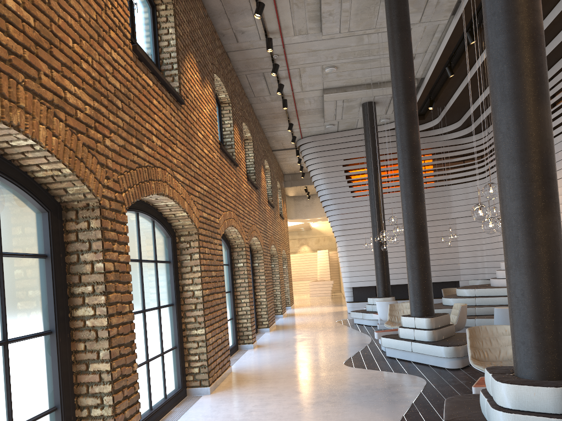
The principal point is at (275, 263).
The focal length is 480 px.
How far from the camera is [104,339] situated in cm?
375

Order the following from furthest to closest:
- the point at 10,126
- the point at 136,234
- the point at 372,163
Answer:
the point at 372,163 > the point at 136,234 > the point at 10,126

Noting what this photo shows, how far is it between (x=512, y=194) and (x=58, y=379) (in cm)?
352

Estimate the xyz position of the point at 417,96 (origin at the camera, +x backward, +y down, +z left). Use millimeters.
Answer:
(-13117, -4521, -3849)

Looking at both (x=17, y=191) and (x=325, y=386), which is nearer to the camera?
(x=17, y=191)

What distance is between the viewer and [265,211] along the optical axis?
14664mm

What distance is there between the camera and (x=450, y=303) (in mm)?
10696

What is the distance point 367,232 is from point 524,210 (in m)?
13.1

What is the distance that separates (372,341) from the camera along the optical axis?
10.1 metres

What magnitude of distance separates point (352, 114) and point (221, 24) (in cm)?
617

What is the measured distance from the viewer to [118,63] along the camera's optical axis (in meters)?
4.36

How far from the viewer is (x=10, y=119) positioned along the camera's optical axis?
2749 millimetres

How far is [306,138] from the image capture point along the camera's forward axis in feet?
54.2

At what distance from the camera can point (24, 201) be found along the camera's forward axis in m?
3.43

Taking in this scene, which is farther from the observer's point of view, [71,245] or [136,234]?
[136,234]

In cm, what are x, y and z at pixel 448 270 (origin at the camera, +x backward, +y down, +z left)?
(-1534, 25, -549)

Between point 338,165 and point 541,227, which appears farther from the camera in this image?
point 338,165

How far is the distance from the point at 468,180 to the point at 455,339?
901 cm

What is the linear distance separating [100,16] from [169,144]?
5.67 feet

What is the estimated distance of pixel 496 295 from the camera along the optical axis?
1018 centimetres

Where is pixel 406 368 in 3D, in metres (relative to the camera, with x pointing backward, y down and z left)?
(-7.29, 1.59, -1.97)

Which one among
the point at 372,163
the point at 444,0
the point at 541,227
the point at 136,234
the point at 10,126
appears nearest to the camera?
the point at 10,126

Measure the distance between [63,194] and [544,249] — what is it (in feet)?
11.3
